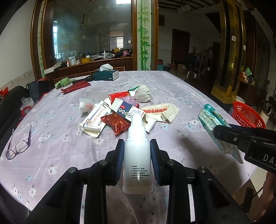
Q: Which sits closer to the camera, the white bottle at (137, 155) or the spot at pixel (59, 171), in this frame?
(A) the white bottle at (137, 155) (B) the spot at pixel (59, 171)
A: A
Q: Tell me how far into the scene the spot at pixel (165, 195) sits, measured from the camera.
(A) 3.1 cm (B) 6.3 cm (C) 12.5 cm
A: C
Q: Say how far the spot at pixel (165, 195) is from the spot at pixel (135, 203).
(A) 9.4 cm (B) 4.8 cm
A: B
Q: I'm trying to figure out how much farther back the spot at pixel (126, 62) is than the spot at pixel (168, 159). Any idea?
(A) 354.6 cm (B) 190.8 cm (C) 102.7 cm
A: C
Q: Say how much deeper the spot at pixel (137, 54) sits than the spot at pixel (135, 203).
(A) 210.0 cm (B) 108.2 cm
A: B
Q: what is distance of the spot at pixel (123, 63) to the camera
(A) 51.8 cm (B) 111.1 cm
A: B
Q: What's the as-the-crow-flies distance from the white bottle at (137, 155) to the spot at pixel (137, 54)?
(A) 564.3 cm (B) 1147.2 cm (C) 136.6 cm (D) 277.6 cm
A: C
